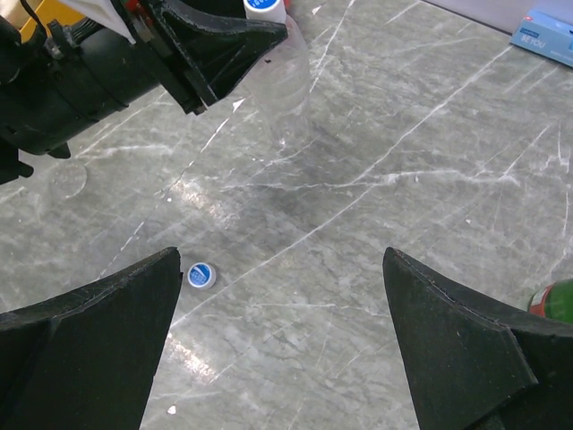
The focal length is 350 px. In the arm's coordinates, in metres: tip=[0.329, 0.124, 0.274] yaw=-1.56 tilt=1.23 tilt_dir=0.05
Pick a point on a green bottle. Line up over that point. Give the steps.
Green bottle: pixel (560, 300)
Where the gripper would land: (314, 309)
Offset right in the picture ≈ 0.229 m
Offset up in the picture ≈ 0.002 m
Picture right, in the arm's axes = (cos(yaw), sin(yaw)) = (cos(-1.56), sin(-1.56)) = (0.011, -1.000)
Picture up, in the arm's axes = (-sin(yaw), cos(yaw)) = (1.000, 0.011)
Move = offset right * picture right + offset up * picture up = 0.229 * (0.011, -1.000) + 0.002 * (1.000, 0.011) = (0.005, -0.229) m
Target = tip + move = (0.329, 0.124) + (0.005, -0.229) = (0.334, -0.105) m
Distance to move = sqrt(0.005^2 + (-0.229)^2) = 0.229 m
Lined up already (within 0.02 m)? 0.229 >= 0.02, so no
